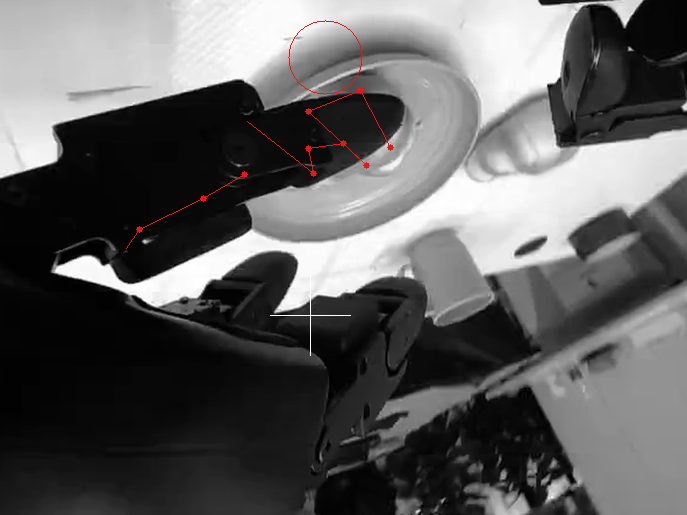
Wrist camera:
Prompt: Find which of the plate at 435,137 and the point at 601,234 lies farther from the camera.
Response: point at 601,234

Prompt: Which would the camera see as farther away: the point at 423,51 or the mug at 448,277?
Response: mug at 448,277

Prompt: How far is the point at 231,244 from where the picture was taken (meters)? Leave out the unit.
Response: 0.412

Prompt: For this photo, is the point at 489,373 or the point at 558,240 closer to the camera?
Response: point at 558,240

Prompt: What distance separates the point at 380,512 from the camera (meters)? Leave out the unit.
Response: 2.835

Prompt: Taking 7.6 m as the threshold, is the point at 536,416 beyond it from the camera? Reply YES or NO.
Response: NO

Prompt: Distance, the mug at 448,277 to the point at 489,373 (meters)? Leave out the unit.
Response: 0.606

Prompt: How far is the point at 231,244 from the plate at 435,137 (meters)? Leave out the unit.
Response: 0.201

